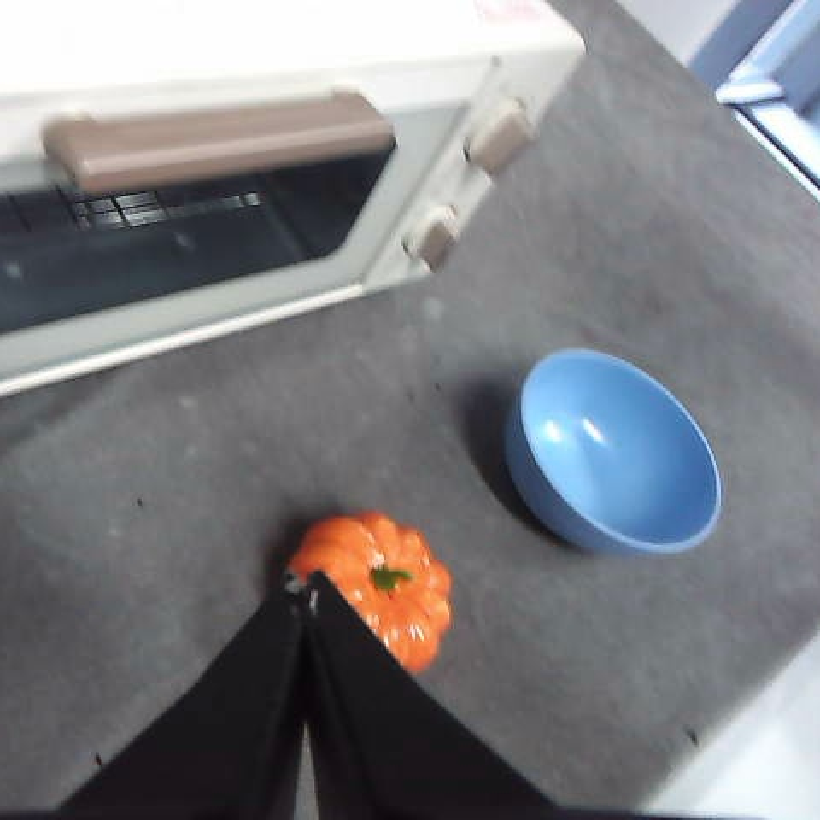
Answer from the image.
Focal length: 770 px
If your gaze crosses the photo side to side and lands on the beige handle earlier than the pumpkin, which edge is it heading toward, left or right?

right

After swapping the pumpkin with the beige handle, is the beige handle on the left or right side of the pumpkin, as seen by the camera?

right

